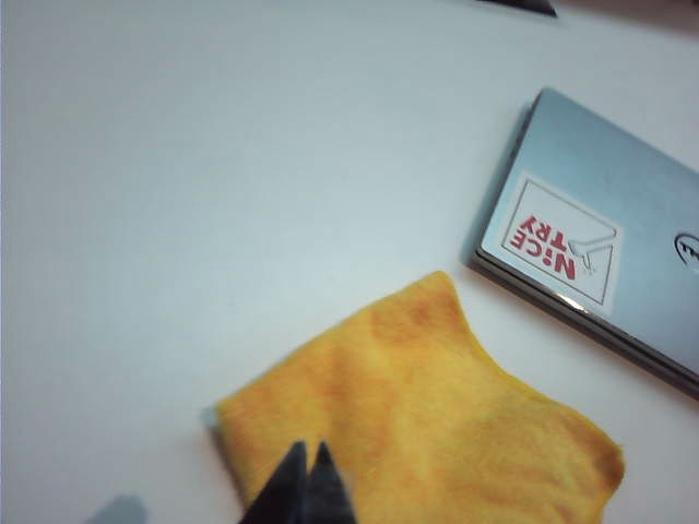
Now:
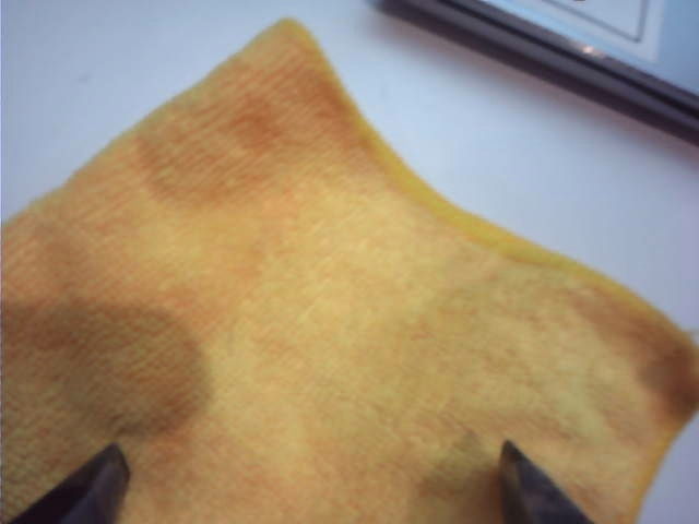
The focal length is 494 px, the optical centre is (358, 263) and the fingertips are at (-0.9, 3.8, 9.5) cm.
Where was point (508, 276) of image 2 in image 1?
[531, 406]
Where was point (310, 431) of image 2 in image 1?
[434, 463]
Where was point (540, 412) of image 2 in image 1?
[545, 470]
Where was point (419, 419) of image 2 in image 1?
[486, 465]
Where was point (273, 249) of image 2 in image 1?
[418, 372]
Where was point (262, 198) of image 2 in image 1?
[415, 347]
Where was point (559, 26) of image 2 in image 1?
[563, 292]
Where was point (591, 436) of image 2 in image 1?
[569, 486]
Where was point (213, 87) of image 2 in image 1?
[407, 294]
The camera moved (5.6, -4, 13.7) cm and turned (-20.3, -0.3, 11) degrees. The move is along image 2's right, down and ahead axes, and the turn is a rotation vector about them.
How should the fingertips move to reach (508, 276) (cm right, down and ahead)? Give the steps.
Same point in image 1: (531, 406)
Lens distortion: small
With the camera's turn undone = (531, 406) rotated by (20.3, 0.3, -11) degrees = (536, 193)
Disparity in y = 193 − 276 = -83 px
Pixels from centre = 193 − 263 = -70 px
Depth = (focal length × move down − pixels from centre × move ahead) / disparity = (494 × (-4) − (-70) × 13.7) / (-83) = (-1976 − (-959)) / (-83) = -1017 / (-83) = 12.3 cm
Right of the camera = (x − centre x) × depth / focal length = (508 − 358) × 12.3 / 494 = 3.7 cm
Down from the camera = (y − centre y) × depth / focal length = (276 − 263) × 12.3 / 494 = 0.3 cm
From the fingertips = (right, down, depth) − fingertips = (3.7, 0.3, 12.3) − (-0.9, 3.8, 9.5) = (4.6, -3.5, 2.8) cm
Would the fingertips close on that exact spot? no
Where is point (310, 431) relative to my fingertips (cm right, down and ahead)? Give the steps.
Same point in image 1: (434, 463)
Lens distortion: small
With the camera's turn undone = (434, 463) rotated by (20.3, 0.3, -11) degrees = (450, 262)
Disparity in y = 262 − 431 = -169 px
Pixels from centre = 262 − 263 = -1 px
Depth = (focal length × move down − pixels from centre × move ahead) / disparity = (494 × (-4) − (-1) × 13.7) / (-169) = (-1976 − (-13.7)) / (-169) = -1962.3 / (-169) = 11.6 cm
Right of the camera = (x − centre x) × depth / focal length = (310 − 358) × 11.6 / 494 = -1.1 cm
Down from the camera = (y − centre y) × depth / focal length = (431 − 263) × 11.6 / 494 = 3.9 cm
From the fingertips = (right, down, depth) − fingertips = (-1.1, 3.9, 11.6) − (-0.9, 3.8, 9.5) = (-0.2, 0.1, 2.1) cm
Would the fingertips close on that exact spot? no
